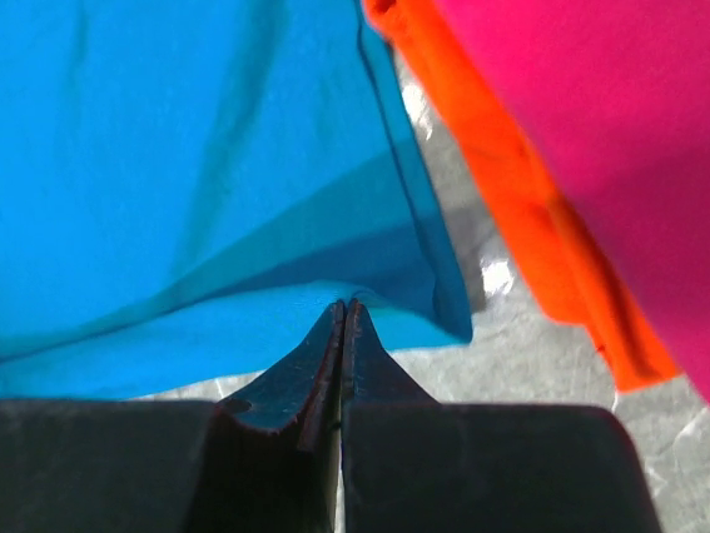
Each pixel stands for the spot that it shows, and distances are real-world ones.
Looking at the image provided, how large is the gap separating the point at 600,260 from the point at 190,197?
20.6cm

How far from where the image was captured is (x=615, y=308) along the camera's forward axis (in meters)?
0.171

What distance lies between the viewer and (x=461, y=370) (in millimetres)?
244

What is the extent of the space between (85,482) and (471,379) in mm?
229

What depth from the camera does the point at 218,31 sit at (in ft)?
0.752

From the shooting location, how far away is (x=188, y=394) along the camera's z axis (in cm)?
33.3

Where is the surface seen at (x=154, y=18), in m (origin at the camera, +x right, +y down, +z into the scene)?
(-0.099, -0.122, 0.239)

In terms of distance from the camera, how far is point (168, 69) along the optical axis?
24.7 cm

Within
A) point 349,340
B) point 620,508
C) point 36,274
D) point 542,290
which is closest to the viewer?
point 620,508

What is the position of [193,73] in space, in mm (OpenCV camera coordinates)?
(-80, -96, 242)

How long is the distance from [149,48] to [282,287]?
0.459ft

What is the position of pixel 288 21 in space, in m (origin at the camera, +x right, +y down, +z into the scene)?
(-0.029, -0.108, 0.214)

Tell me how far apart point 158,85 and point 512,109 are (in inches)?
7.62

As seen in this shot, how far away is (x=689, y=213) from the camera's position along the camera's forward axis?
12.4cm

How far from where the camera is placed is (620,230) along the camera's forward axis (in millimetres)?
135

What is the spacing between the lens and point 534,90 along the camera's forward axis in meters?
0.129

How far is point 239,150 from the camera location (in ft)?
0.814

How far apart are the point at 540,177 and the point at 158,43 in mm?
197

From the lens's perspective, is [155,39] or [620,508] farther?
[155,39]

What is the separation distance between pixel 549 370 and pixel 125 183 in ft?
0.820

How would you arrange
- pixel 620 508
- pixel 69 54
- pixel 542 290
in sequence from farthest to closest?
pixel 69 54 → pixel 542 290 → pixel 620 508

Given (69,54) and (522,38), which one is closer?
(522,38)
